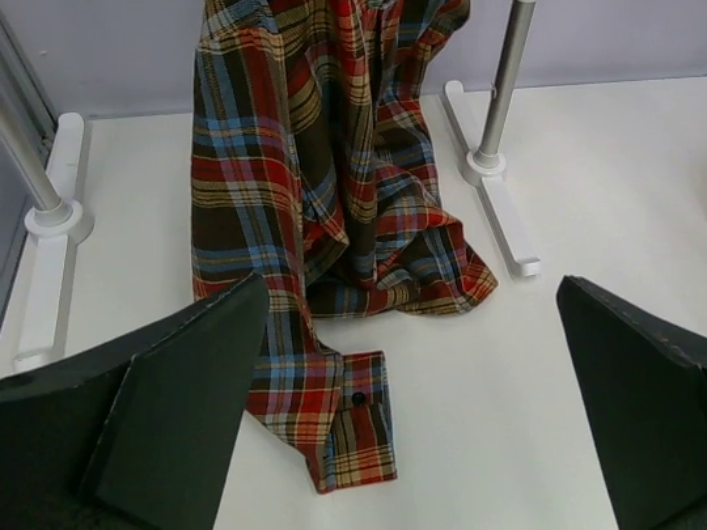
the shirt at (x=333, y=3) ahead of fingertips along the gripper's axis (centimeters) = 19.5
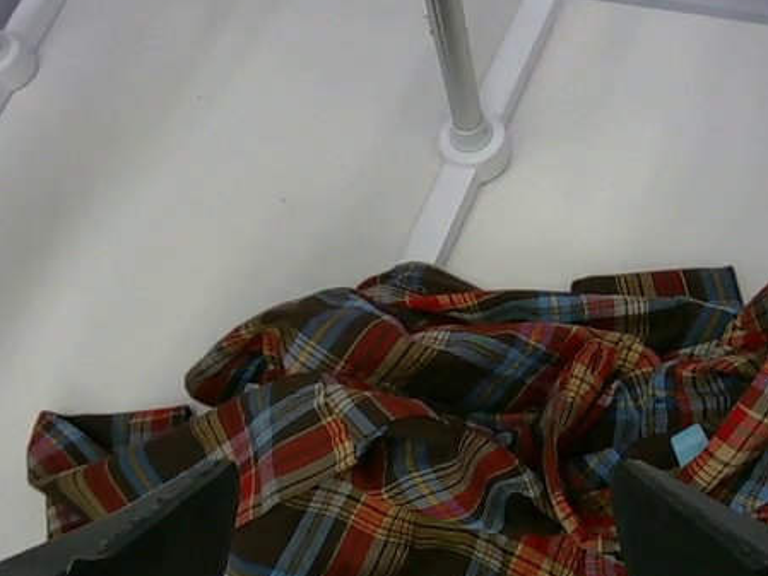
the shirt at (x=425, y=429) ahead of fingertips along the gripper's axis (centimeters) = 13.4
